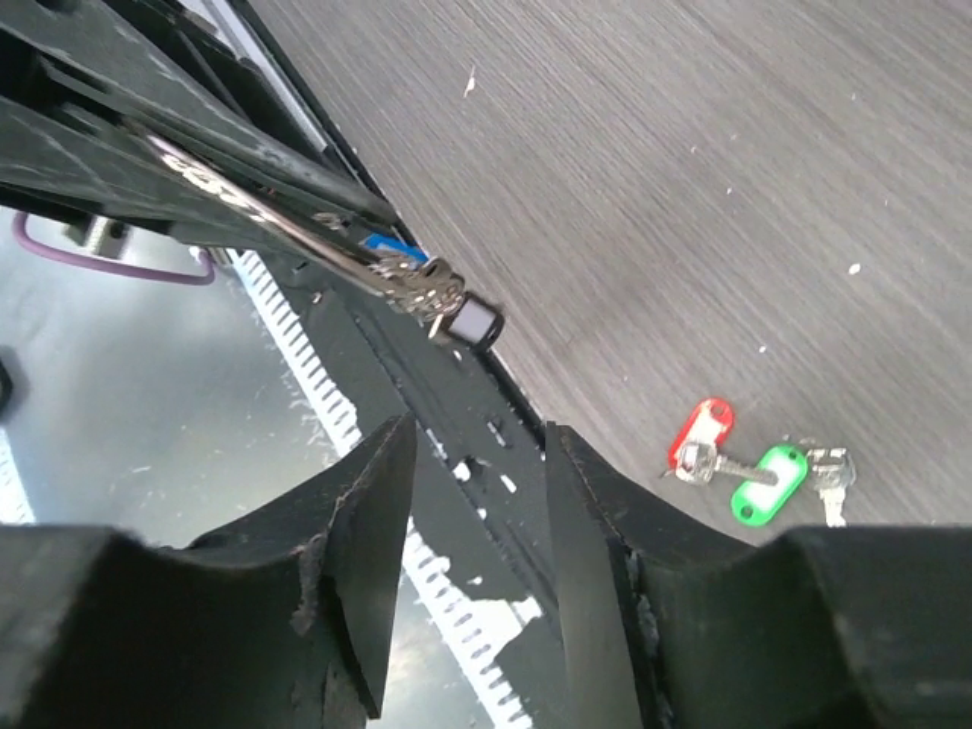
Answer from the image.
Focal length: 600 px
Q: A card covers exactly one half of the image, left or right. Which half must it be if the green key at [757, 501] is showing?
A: left
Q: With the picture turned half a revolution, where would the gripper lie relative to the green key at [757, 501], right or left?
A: right
